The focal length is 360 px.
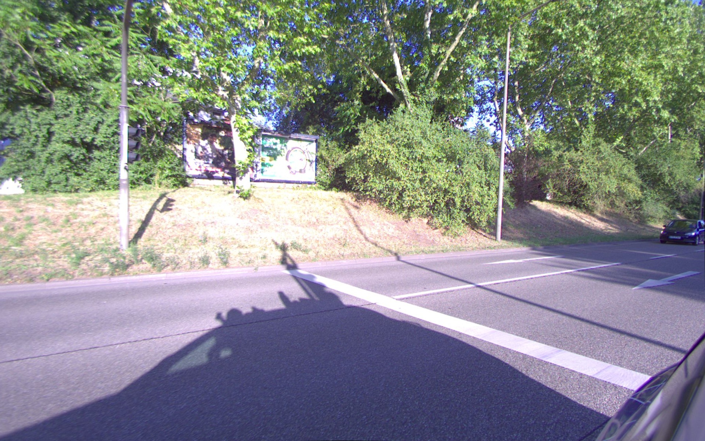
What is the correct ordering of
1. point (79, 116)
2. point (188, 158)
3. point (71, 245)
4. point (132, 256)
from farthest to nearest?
point (188, 158) → point (79, 116) → point (71, 245) → point (132, 256)

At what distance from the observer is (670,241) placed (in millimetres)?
21399

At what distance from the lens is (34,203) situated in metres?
10.5

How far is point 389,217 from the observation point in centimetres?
1716

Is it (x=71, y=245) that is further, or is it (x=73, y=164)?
(x=73, y=164)

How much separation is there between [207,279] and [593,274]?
9.32 metres

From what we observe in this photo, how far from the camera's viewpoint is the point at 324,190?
19045mm

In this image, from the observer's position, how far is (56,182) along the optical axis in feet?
50.6

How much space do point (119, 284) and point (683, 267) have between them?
14817mm

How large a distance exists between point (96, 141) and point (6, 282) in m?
10.6

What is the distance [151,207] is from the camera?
1205 cm

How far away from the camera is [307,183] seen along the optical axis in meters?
22.5

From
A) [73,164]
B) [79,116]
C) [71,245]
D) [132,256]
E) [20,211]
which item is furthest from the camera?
[73,164]

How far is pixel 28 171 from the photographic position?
1526 cm

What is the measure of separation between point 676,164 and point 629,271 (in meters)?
32.2

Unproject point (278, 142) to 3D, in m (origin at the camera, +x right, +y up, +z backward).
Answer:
(-4.03, 4.15, -21.33)

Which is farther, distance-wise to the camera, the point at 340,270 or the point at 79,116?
the point at 79,116

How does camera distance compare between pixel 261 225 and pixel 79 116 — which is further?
pixel 79 116

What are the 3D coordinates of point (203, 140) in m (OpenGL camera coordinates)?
(-7.52, 3.81, -19.04)

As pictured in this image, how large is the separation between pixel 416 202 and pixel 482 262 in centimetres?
588

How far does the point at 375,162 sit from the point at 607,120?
29.0 m

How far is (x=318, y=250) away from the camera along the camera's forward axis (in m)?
10.6

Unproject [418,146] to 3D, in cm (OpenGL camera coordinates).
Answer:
(325, 308, -1666)
